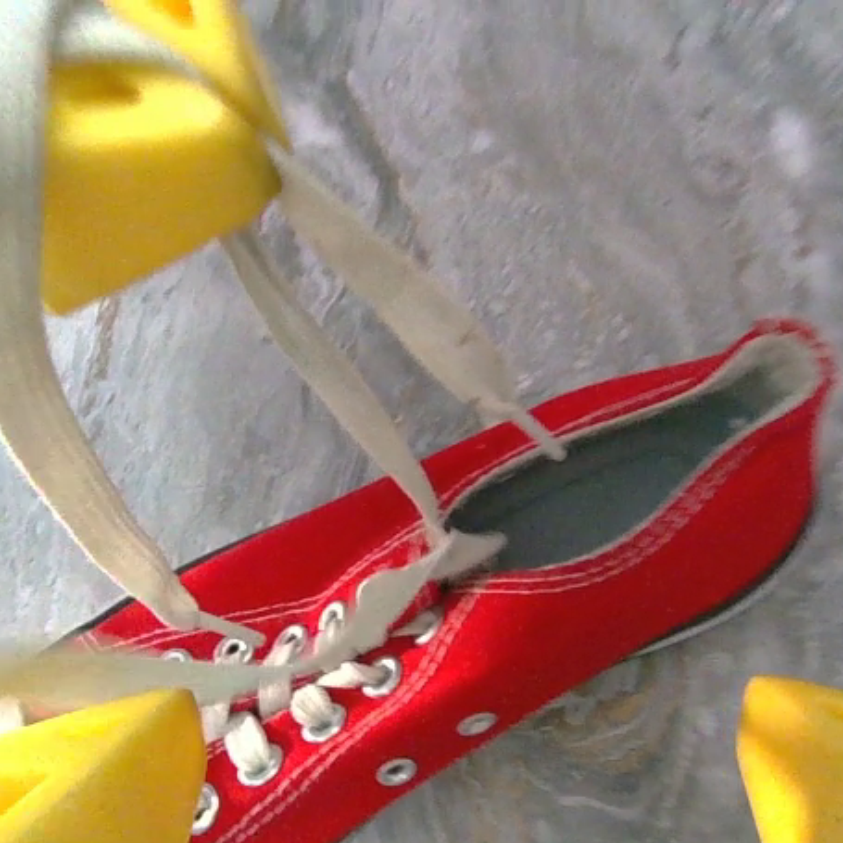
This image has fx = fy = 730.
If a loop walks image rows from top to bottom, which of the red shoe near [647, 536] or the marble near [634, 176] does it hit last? the red shoe
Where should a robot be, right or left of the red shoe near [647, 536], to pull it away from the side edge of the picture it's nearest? left
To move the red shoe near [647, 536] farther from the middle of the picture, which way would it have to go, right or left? right
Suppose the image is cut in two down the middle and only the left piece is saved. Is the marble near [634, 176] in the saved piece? no
